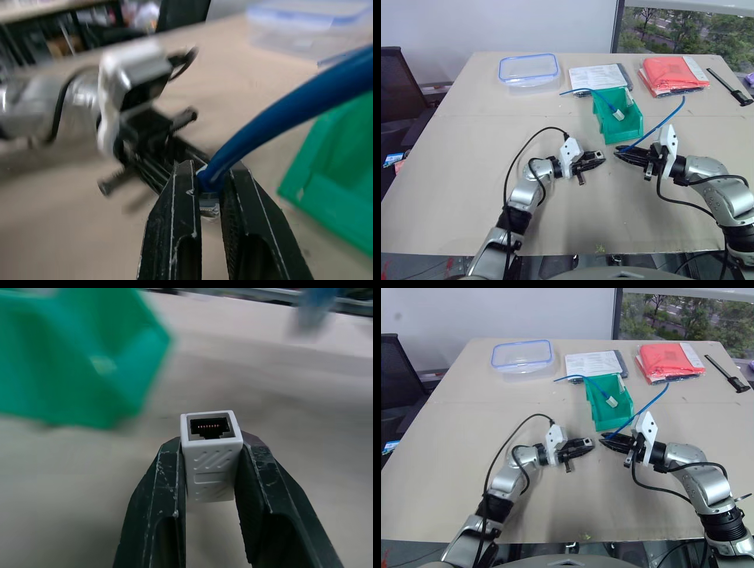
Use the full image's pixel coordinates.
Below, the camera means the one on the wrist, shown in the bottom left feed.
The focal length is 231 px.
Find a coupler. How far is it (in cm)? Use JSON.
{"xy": [210, 453], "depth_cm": 7.8}
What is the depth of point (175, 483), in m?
0.064
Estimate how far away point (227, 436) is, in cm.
8.2
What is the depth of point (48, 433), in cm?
14.7
